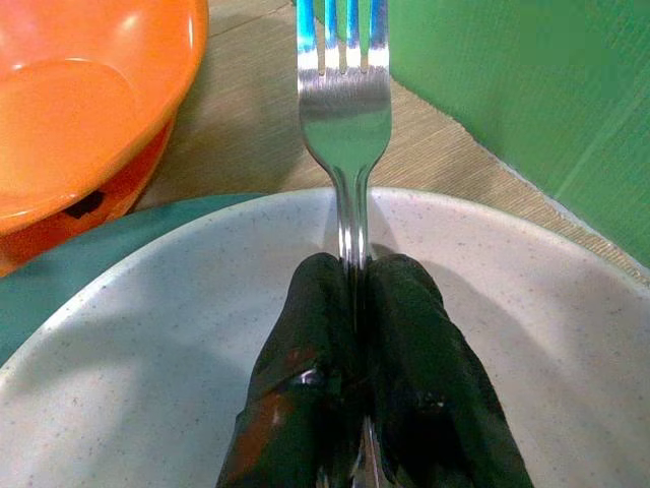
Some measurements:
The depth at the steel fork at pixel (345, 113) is 11.3 cm.
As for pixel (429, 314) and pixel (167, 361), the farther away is pixel (167, 361).
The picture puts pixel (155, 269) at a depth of 10.0 cm.
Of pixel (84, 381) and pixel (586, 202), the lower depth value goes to pixel (84, 381).
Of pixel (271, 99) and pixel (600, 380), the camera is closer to pixel (600, 380).
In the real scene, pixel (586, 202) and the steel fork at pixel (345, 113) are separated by 9.2 cm, point to point.
